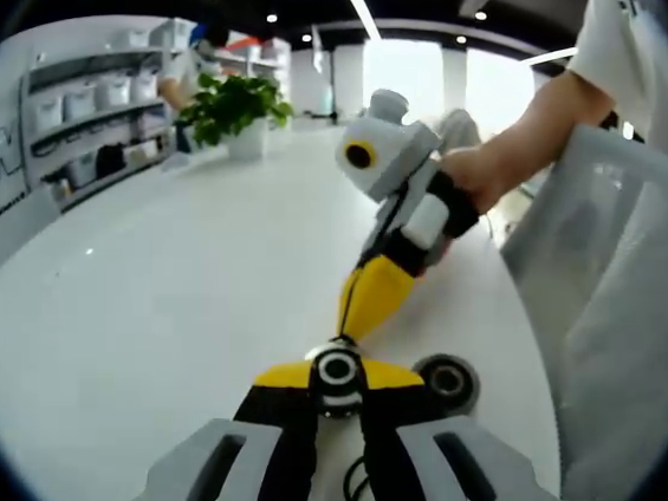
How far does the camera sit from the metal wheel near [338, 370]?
12.3 cm
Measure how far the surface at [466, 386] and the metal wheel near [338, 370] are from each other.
7.0 cm
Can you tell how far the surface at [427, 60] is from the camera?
362.5 cm
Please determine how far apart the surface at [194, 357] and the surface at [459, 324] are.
19.3 cm
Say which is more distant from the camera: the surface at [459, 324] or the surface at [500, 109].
The surface at [500, 109]
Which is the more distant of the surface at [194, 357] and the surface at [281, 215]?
The surface at [281, 215]
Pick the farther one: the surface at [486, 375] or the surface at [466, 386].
The surface at [486, 375]
